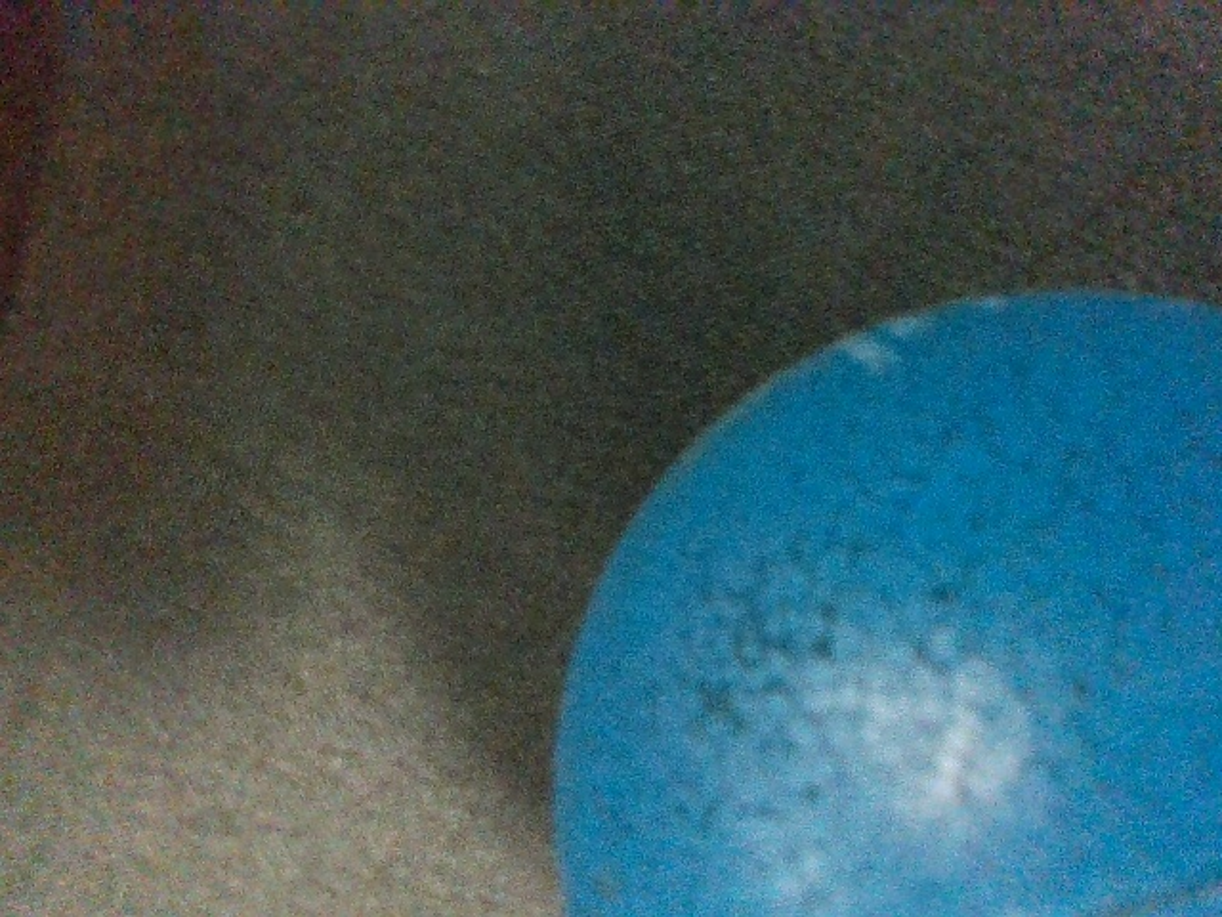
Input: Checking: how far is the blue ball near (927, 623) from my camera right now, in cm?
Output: 5.0
